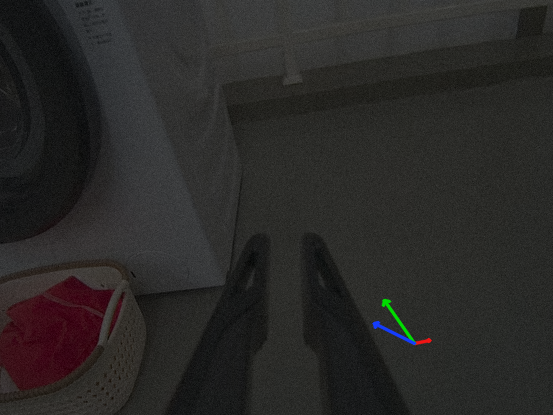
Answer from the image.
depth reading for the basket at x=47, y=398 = 414 millimetres
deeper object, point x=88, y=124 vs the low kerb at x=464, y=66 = the low kerb at x=464, y=66
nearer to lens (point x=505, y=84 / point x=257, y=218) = point x=257, y=218
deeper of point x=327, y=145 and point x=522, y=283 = point x=327, y=145
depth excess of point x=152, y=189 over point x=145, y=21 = 82 millimetres
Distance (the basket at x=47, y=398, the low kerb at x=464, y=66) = 1247 millimetres
